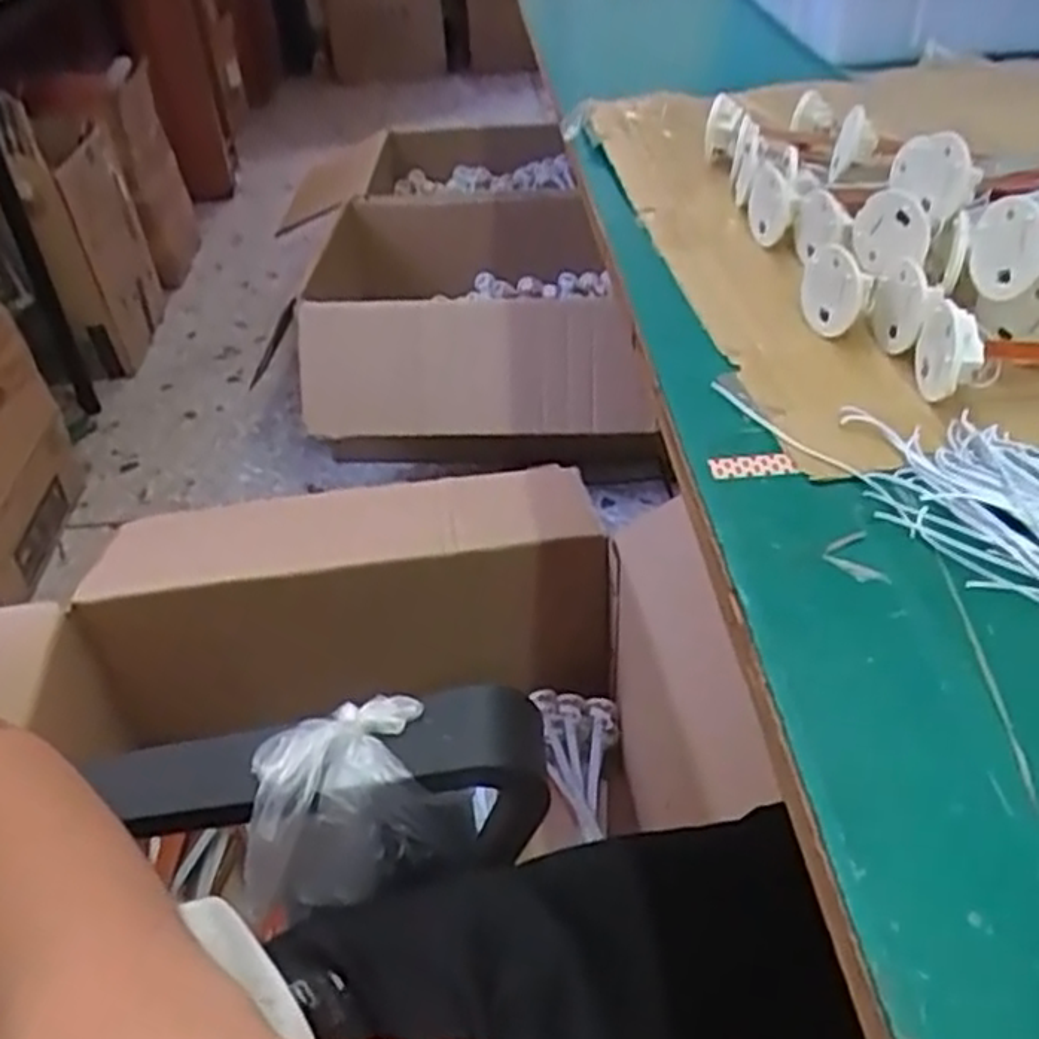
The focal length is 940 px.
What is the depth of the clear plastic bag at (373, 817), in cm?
46.3
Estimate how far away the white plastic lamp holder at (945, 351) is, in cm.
35.9
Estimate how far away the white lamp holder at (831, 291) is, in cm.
41.1
